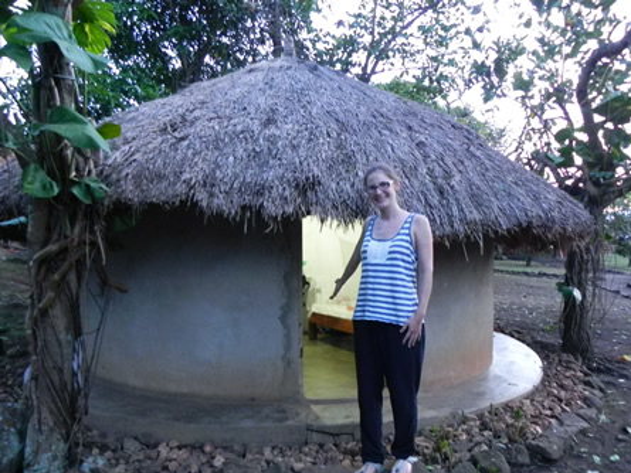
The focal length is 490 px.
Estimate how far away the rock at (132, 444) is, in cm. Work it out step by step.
Edge pixels: (122, 446), (143, 446)
Physical size ≈ 13.1 cm
Size in pixels = 143 - 122 = 21 px
Depth = focal length × physical size / size in pixels = 490 × 13.1 / 21 = 305.7 cm
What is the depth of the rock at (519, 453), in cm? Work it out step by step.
Edge pixels: (519, 444), (519, 466)
Physical size ≈ 14.8 cm
Size in pixels = 466 - 444 = 22 px
Depth = focal length × physical size / size in pixels = 490 × 14.8 / 22 = 329.6 cm
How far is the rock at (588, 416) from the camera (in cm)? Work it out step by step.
Edge pixels: (575, 413), (597, 413)
Physical size ≈ 18.4 cm
Size in pixels = 597 - 575 = 22 px
Depth = focal length × physical size / size in pixels = 490 × 18.4 / 22 = 409.8 cm
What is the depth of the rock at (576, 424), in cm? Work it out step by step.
Edge pixels: (564, 413), (581, 431)
Physical size ≈ 19.7 cm
Size in pixels = √((581 - 564)² + (431 - 413)²) = 25 px
Depth = focal length × physical size / size in pixels = 490 × 19.7 / 25 = 386.1 cm
